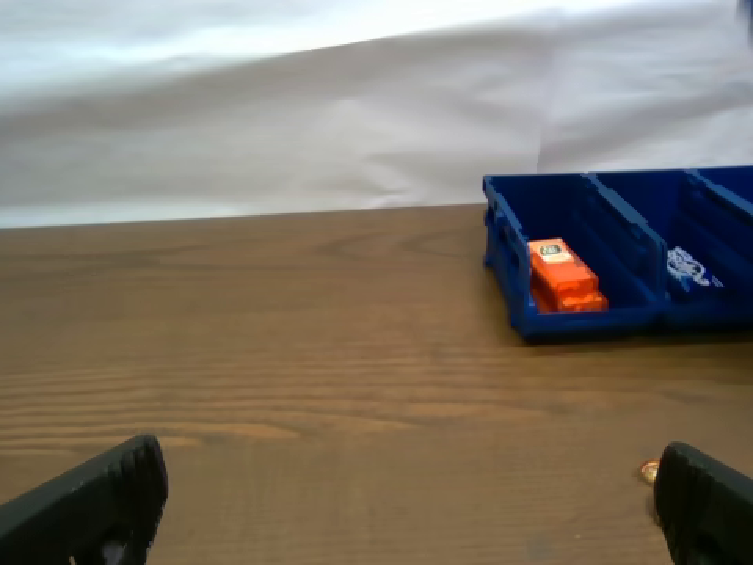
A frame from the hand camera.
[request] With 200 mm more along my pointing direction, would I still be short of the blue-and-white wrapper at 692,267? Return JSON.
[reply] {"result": true}
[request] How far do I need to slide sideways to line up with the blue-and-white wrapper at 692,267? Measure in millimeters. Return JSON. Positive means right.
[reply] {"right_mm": 227}
